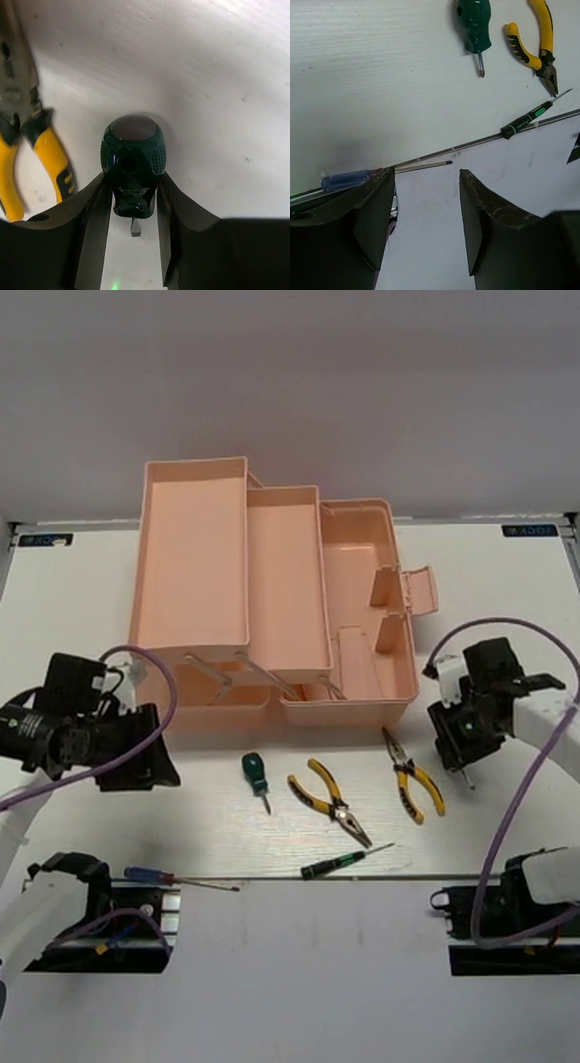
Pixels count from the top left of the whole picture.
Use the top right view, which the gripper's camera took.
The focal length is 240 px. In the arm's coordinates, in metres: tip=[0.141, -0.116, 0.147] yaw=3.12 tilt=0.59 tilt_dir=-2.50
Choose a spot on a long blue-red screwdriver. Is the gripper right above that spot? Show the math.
Long blue-red screwdriver: pixel (348, 179)
Going straight down, the gripper lands at: (370, 105)
Error right in the picture ≈ -0.040 m
Error up in the picture ≈ -0.083 m
Picture right, in the arm's axes = (cos(yaw), sin(yaw)) = (cos(3.12), sin(3.12)) = (-1.000, 0.022)
Picture up, in the arm's axes = (-sin(yaw), cos(yaw)) = (-0.022, -1.000)
Move = error right × picture right + error up × picture up = -0.040 × (-1.000, 0.022) + (-0.083) × (-0.022, -1.000) = (0.042, 0.082) m
Goal = tip + move = (0.141, -0.116) + (0.042, 0.082) = (0.183, -0.034) m
Length of the move = √(0.042² + 0.082²) = 0.092 m
Lined up (within 0.02 m)? 0.092 ≥ 0.02, so no
